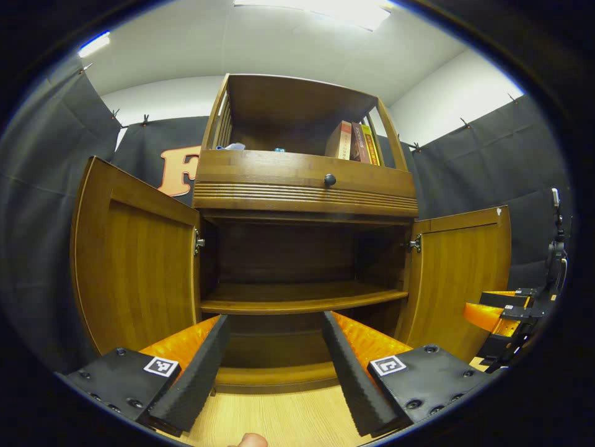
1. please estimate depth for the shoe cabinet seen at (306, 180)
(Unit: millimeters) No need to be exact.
about 408 mm
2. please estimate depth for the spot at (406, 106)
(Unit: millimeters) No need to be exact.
about 1519 mm
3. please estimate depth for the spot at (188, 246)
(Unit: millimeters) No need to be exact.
about 306 mm
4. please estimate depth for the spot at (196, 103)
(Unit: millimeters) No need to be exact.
about 996 mm
